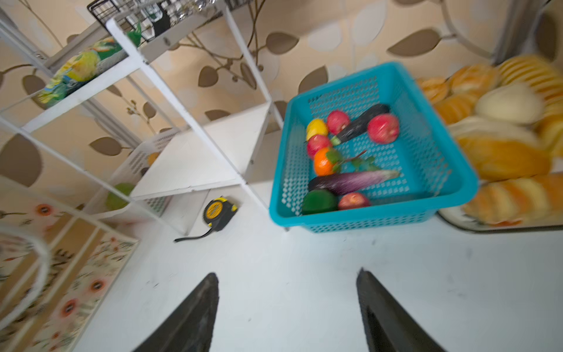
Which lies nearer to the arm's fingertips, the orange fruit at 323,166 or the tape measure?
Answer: orange fruit
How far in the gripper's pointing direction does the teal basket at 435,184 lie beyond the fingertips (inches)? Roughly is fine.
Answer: 7
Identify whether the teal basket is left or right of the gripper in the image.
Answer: right
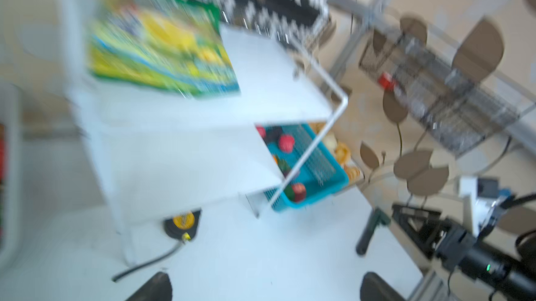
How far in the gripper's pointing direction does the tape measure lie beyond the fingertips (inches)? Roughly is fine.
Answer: 11
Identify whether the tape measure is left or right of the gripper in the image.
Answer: left
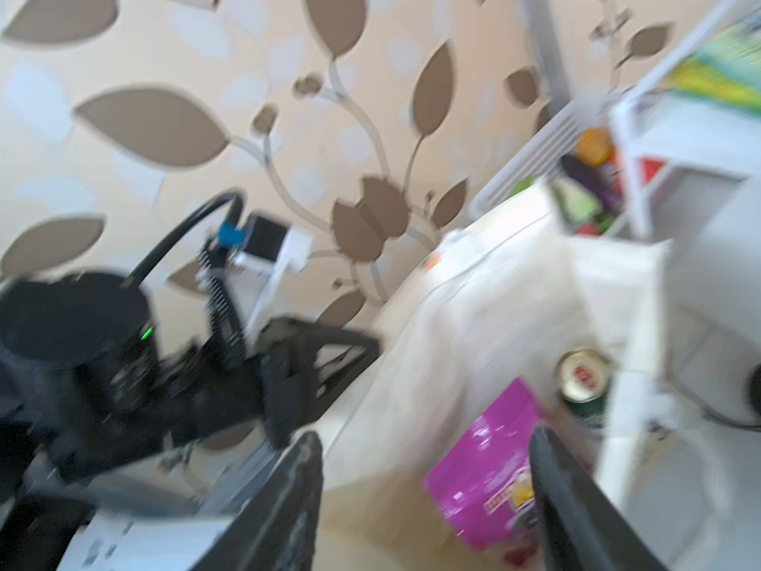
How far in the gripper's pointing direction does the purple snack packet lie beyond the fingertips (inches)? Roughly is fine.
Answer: 6
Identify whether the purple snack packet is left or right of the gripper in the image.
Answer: right
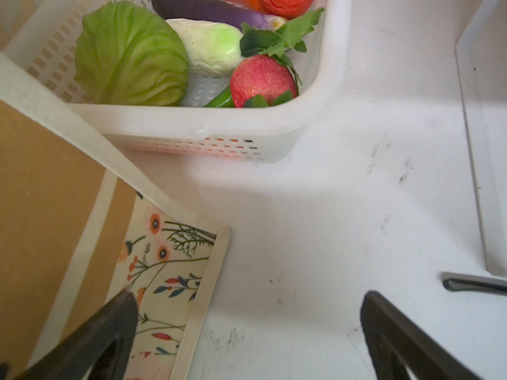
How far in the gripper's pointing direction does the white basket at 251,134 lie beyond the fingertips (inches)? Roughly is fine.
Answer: 2
